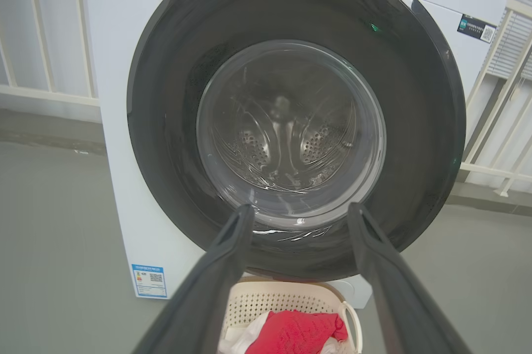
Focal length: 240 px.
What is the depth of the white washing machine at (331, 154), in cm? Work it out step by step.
Real size: about 57.7 cm
Edge pixels: (108, 154), (460, 154)
Size in pixels = 460 - 108 = 352 px
Depth = focal length * real size / size in pixels = 240 * 57.7 / 352 = 39.3 cm
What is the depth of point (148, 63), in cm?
32.6
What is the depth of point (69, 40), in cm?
101.2
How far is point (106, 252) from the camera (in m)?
0.720
